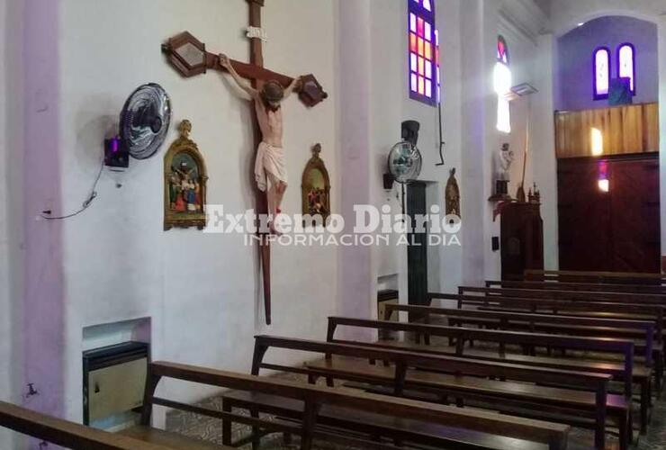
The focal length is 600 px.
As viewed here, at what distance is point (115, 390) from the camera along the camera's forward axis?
164 inches

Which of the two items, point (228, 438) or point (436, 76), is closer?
point (228, 438)

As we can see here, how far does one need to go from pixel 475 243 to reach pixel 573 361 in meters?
5.71

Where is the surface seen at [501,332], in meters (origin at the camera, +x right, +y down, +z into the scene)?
(1.18, 0.75, 4.19)

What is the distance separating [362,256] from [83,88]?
4063mm

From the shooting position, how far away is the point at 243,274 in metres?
5.87

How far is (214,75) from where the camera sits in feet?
18.3

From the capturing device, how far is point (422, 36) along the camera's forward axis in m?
9.36

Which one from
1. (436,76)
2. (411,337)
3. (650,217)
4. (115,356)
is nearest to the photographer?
(115,356)

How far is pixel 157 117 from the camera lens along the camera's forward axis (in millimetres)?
4223

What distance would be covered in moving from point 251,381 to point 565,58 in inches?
578

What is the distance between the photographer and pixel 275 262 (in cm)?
628

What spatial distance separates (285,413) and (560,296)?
448 cm

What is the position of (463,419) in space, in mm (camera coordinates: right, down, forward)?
(527, 790, 2424)

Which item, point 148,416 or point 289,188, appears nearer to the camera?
point 148,416

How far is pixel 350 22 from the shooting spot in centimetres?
722

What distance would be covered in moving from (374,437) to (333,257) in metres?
3.61

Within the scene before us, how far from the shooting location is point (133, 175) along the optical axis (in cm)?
429

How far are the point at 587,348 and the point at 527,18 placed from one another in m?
10.8

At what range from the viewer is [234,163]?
5770mm

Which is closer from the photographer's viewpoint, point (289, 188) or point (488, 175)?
point (289, 188)

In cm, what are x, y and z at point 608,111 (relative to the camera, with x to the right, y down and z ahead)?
(600, -248, 1301)

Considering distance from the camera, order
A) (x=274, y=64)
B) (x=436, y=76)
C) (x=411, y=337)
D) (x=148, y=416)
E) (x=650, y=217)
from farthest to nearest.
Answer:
(x=650, y=217), (x=436, y=76), (x=411, y=337), (x=274, y=64), (x=148, y=416)
